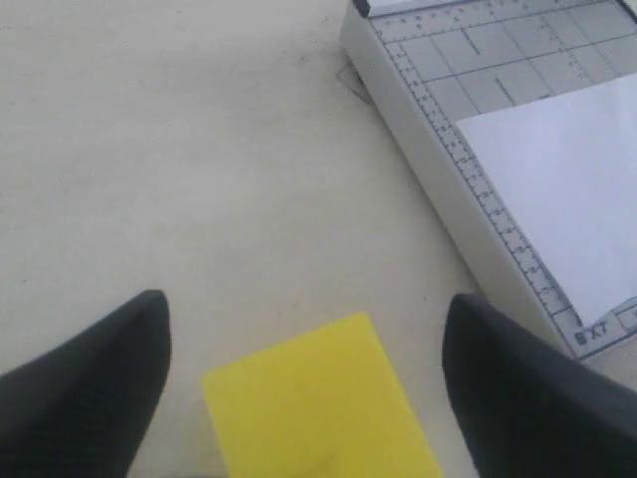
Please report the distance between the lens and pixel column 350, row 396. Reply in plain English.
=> Somewhere near 15.5 cm.
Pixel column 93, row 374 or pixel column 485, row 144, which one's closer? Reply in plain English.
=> Pixel column 93, row 374 is in front.
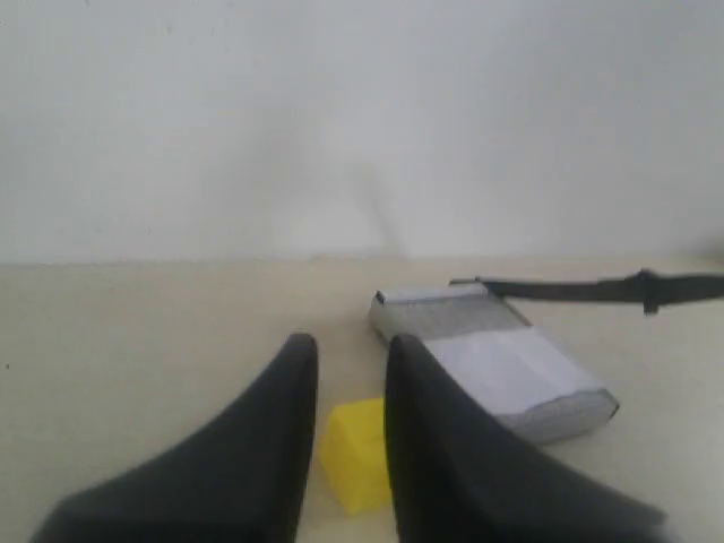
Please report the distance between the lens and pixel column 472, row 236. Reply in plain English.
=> Somewhere near 87.5 cm.
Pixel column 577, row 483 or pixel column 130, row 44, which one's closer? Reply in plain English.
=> Pixel column 577, row 483 is in front.
